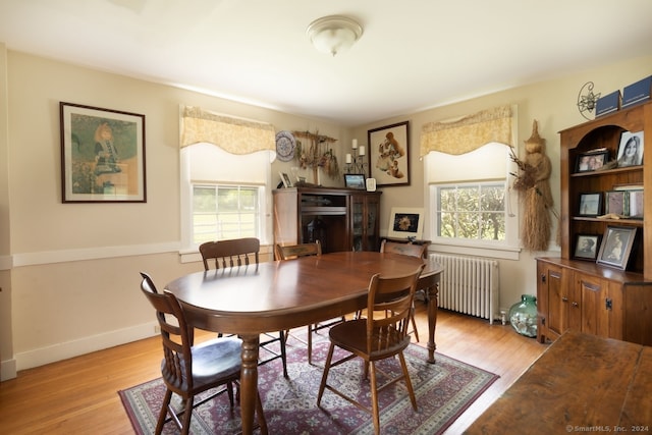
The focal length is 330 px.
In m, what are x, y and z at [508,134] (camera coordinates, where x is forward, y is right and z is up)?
(3.28, 1.83, 0.82)

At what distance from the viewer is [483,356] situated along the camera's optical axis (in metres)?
2.67

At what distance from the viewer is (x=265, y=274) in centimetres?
215

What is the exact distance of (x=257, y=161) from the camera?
3803 millimetres

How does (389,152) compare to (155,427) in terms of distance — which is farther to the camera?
(389,152)

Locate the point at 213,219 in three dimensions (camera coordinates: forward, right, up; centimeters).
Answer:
(350, -120, -2)

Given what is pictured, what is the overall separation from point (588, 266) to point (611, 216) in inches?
16.2

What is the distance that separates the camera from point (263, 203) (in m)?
3.87

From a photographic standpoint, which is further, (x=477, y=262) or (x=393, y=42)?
(x=477, y=262)

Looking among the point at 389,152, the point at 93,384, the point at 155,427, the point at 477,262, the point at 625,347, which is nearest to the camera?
the point at 625,347

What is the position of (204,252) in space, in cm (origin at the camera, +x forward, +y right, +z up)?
(244, -91, -26)

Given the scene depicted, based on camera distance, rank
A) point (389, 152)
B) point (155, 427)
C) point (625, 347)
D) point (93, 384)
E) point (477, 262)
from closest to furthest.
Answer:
point (625, 347) < point (155, 427) < point (93, 384) < point (477, 262) < point (389, 152)

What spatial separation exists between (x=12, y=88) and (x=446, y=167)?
4.03 meters

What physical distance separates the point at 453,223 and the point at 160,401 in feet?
10.9

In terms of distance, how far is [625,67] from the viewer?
270cm

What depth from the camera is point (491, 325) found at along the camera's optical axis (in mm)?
3332

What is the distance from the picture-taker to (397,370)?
244 cm

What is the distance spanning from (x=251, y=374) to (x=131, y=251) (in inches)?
83.0

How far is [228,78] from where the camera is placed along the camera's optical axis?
3.07 metres

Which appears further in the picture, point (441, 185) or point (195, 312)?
point (441, 185)

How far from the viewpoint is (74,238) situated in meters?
2.71

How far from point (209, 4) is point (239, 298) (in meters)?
1.71

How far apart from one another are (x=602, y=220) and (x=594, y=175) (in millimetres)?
516
